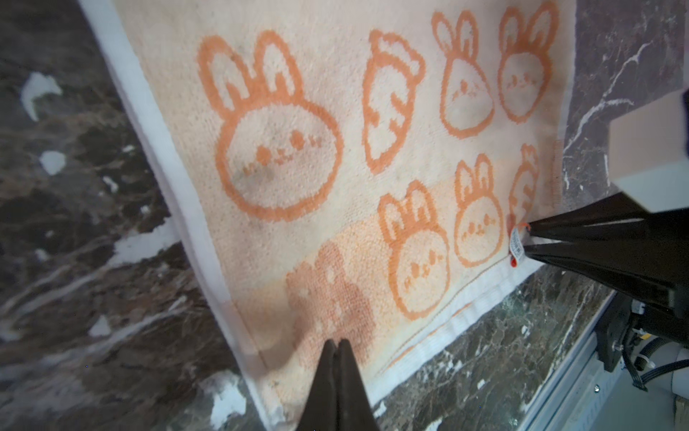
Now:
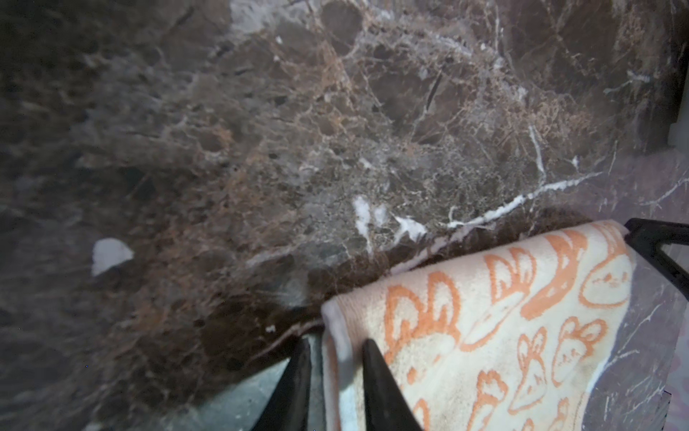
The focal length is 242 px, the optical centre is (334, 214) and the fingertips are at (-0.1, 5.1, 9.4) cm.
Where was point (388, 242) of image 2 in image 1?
out of view
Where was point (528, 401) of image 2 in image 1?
[470, 114]
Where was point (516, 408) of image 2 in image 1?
[456, 126]
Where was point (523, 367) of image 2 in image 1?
[446, 53]
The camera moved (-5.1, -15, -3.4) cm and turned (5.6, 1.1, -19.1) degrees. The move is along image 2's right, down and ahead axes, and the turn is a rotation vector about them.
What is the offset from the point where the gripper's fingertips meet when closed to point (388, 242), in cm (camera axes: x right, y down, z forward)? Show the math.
Match in image 1: out of view, so can't triangulate
Depth ~ 11.2 cm
Right of the camera = (x - centre x) * depth / focal length = (388 - 334) * 11.2 / 242 = 2.5 cm
Down from the camera = (y - centre y) * depth / focal length = (242 - 214) * 11.2 / 242 = 1.3 cm
Offset = (right, down, depth) - fingertips = (2.5, 1.3, 11.2) - (-0.1, 5.1, 9.4) = (2.6, -3.8, 1.8) cm
If I closed now, would that point be between the fingertips? no
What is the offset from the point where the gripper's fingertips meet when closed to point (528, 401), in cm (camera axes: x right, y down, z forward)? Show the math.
Match in image 1: (470, 114)
Lens distortion: small
Without the rotation = (470, 114) rotated by (-5.6, -1.1, 19.1) degrees = (481, 188)
Parallax in y = 188 - 401 = -213 px
Pixels from centre = 188 - 214 = -26 px
Depth = (focal length * move down - pixels from centre * move ahead) / parallax = (242 * (-15) - (-26) * (-3.4)) / (-213) = (-3630 - 88.4) / (-213) = -3718.4 / (-213) = 17.5 cm
Right of the camera ~ 14.1 cm
Down from the camera ~ 12.6 cm
Offset = (right, down, depth) - fingertips = (14.1, 12.6, 17.5) - (-0.1, 5.1, 9.4) = (14.2, 7.5, 8.1) cm
If I closed now, would that point be between the fingertips? no
